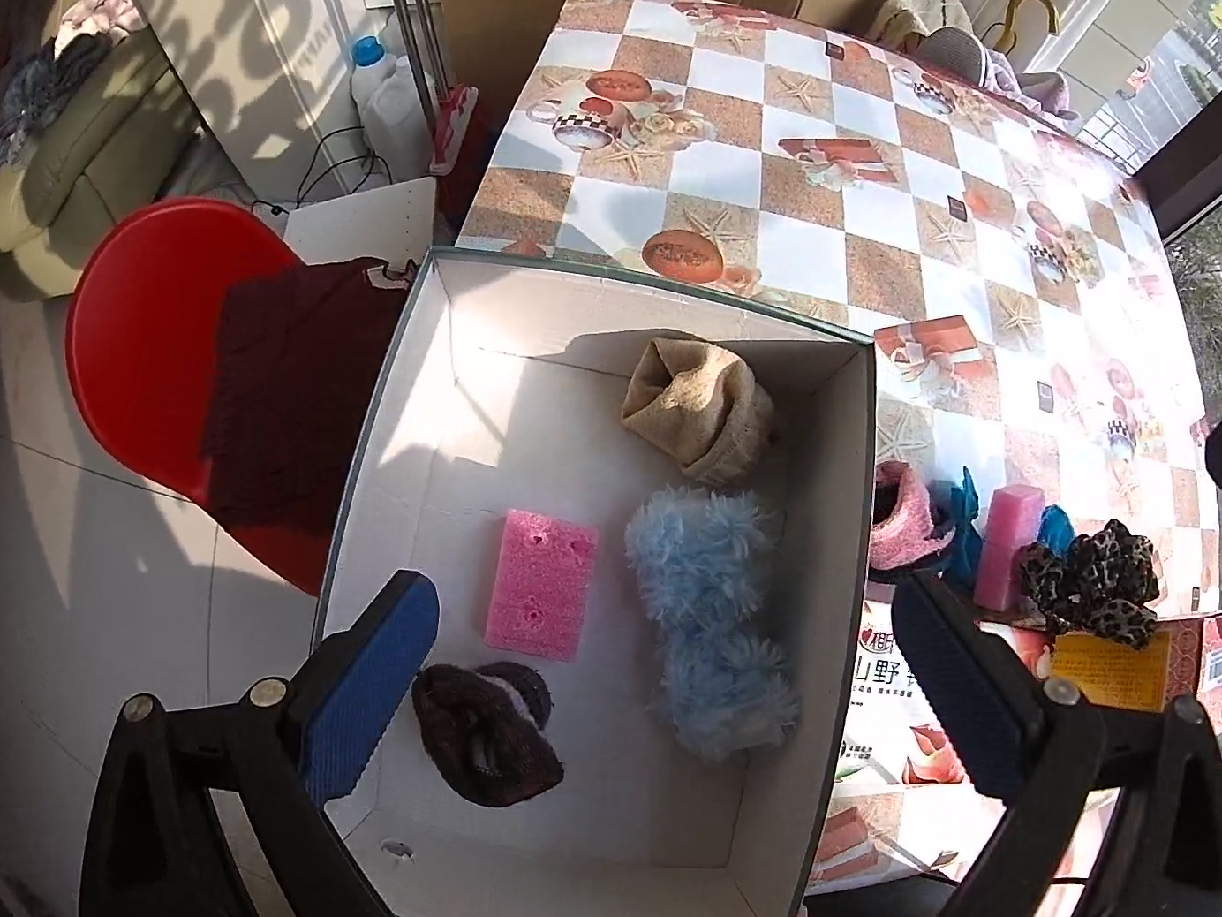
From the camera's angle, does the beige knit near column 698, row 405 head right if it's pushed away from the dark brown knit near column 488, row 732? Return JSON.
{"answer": "yes"}
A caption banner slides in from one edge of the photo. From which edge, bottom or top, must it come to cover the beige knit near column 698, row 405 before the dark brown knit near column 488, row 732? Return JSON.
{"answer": "top"}
